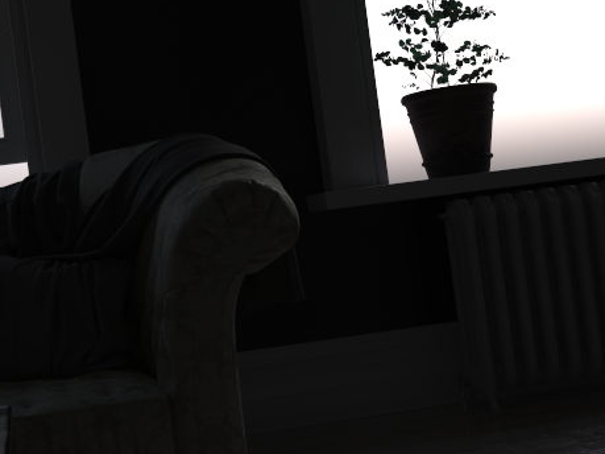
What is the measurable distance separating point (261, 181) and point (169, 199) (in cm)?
39

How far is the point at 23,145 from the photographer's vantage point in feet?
14.6

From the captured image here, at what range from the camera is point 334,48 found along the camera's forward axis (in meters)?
4.67

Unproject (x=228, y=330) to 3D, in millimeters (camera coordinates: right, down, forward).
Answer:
(-189, 264, 2984)

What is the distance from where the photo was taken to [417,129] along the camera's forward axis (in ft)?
15.4

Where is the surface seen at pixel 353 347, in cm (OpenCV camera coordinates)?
(20, 49, 478)

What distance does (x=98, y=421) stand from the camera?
2.91 meters

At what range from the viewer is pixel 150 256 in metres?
3.41

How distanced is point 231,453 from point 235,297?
1.30 feet

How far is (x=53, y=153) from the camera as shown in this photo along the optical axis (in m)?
4.39

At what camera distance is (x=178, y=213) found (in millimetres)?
3064

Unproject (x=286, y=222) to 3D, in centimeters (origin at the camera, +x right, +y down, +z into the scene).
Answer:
(-4, -1, 302)

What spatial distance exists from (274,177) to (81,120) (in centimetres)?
144

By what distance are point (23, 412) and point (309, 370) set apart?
1.97 metres

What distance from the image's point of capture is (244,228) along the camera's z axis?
2994 mm

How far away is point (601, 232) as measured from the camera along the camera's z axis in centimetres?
464

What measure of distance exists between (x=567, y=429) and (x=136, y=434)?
5.81 feet
